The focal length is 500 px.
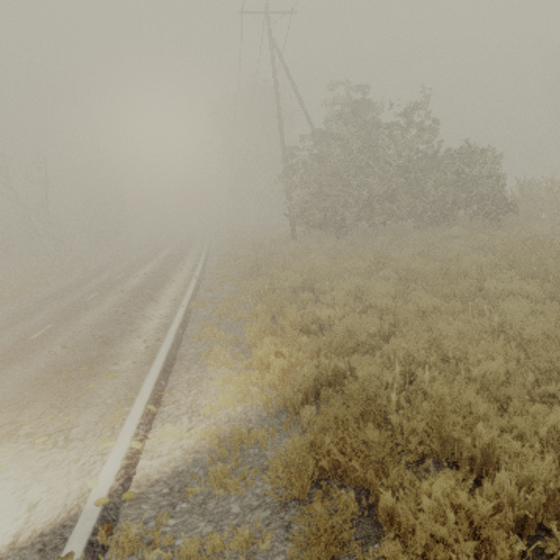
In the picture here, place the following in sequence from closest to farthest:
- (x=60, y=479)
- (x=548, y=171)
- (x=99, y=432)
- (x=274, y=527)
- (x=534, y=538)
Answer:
(x=534, y=538) → (x=274, y=527) → (x=60, y=479) → (x=99, y=432) → (x=548, y=171)

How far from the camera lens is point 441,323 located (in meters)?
7.74

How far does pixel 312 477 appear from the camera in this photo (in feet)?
16.7

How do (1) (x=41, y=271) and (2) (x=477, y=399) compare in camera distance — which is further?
(1) (x=41, y=271)

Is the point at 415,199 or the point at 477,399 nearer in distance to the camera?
the point at 477,399

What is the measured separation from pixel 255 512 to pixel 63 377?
5.89 meters

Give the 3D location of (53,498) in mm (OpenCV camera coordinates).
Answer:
(-2230, 2154, 5460)

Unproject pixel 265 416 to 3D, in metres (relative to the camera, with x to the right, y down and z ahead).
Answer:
(-0.16, 1.74, 6.68)

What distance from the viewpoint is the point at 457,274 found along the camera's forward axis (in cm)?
1072

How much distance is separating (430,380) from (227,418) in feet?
8.86

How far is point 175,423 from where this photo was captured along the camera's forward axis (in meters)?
7.03

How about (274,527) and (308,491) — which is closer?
(274,527)

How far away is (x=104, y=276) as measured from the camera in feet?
83.2

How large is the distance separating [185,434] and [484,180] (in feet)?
52.8

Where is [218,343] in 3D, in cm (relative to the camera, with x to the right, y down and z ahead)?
(-122, 125, 1053)

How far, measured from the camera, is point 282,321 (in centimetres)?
925

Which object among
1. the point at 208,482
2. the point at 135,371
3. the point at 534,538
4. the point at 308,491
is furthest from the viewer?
the point at 135,371

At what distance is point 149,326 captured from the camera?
491 inches

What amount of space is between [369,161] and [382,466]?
60.1ft

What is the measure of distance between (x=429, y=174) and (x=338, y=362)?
15.3 meters
